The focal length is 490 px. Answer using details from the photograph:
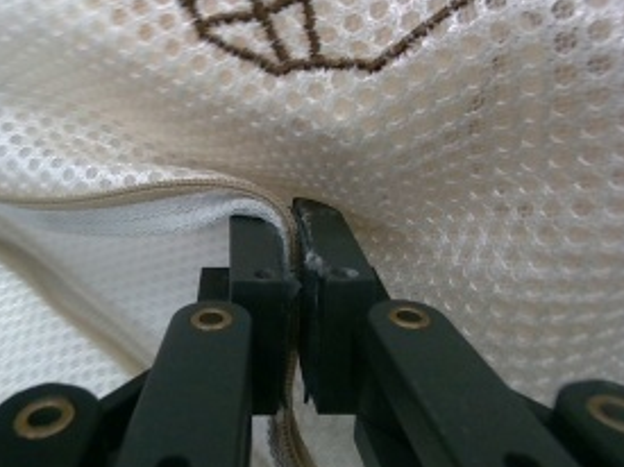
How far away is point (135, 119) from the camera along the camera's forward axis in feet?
0.369

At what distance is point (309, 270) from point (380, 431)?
0.090 feet

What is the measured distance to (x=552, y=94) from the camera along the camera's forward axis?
3.52 inches

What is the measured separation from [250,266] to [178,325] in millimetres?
19

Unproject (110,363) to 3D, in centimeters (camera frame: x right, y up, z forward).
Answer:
(-5.2, -3.4, 12.1)

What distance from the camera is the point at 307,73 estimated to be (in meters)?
0.096

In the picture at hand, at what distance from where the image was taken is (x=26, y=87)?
11.4 cm

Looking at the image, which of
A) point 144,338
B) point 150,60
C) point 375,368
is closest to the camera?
point 375,368

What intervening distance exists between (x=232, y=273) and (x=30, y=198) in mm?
70

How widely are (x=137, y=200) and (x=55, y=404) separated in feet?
0.214

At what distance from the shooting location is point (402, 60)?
0.091 m

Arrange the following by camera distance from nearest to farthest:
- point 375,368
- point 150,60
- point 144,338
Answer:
point 375,368
point 150,60
point 144,338

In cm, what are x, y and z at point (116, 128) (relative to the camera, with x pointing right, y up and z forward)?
(-4.8, 2.6, 11.6)

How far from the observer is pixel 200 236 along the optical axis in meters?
0.124

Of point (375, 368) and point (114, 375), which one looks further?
point (114, 375)

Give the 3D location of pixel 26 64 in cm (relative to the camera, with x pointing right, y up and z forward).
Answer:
(-6.8, 4.0, 10.9)

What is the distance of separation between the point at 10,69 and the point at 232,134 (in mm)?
59

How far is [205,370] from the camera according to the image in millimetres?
62

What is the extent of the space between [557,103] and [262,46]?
54 millimetres

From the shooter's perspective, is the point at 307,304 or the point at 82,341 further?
the point at 82,341

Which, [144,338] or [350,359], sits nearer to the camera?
[350,359]

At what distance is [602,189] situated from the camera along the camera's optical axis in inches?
3.69

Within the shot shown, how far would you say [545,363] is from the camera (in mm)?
104
